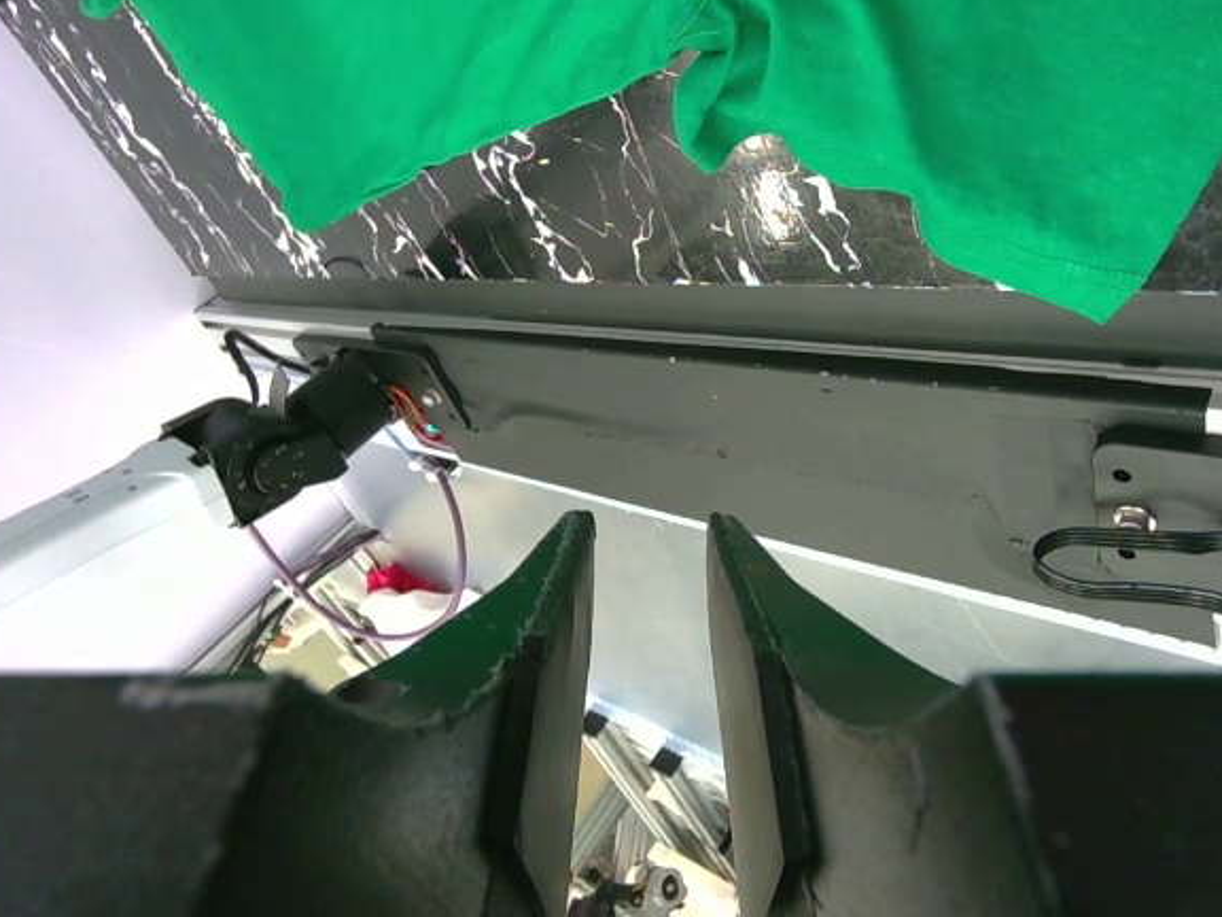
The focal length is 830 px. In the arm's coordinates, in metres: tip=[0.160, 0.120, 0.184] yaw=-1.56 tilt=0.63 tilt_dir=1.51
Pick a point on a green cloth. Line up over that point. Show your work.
Green cloth: pixel (1038, 66)
Where the gripper would land: (982, 143)
Error right in the image ≈ 0.007 m
Error up in the image ≈ 0.022 m
Image right, in the arm's axes = (cos(yaw), sin(yaw)) = (cos(-1.56), sin(-1.56)) = (0.011, -1.000)
Image up, in the arm's axes = (-sin(yaw), cos(yaw)) = (1.000, 0.011)
Move = error right × image right + error up × image up = 0.007 × (0.011, -1.000) + 0.022 × (1.000, 0.011) = (0.022, -0.007) m
Target = tip + move = (0.160, 0.120) + (0.022, -0.007) = (0.182, 0.113) m
Distance to move = √(0.022² + (-0.007)²) = 0.023 m
Lined up before the move (within 0.02 m)? 0.023 ≥ 0.02, so no
